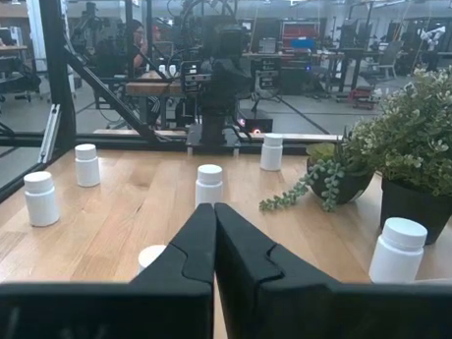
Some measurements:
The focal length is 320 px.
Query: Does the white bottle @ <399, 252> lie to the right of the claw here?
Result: yes
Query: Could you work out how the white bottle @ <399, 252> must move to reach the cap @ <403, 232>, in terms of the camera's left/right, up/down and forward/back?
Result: right 0.002m; up 0.020m; back 0.003m
